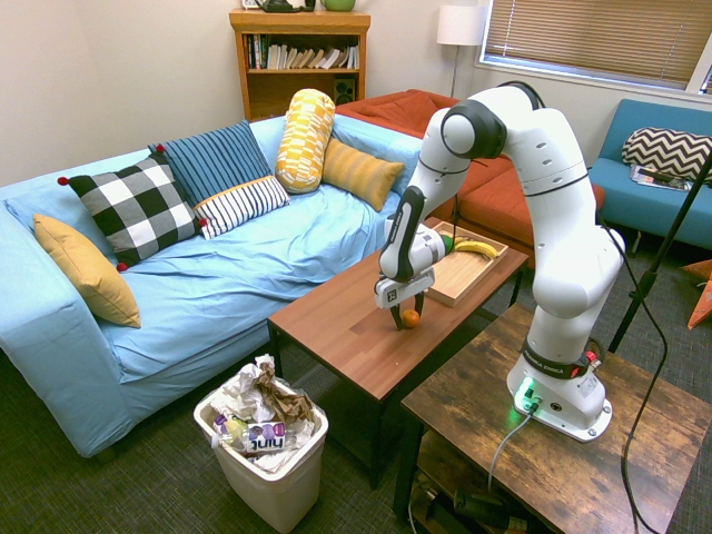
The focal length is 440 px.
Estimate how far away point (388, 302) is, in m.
1.23
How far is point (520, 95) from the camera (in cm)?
81.0
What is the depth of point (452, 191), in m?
0.97
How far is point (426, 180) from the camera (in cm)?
95.7
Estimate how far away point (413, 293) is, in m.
1.27
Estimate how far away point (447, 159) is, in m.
0.92
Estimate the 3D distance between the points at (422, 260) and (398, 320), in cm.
27.1
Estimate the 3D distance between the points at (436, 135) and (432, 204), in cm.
14.7
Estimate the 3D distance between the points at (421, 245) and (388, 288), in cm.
18.5
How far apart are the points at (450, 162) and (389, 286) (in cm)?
41.0
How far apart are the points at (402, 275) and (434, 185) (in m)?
0.23
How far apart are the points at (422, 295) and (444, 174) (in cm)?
46.1
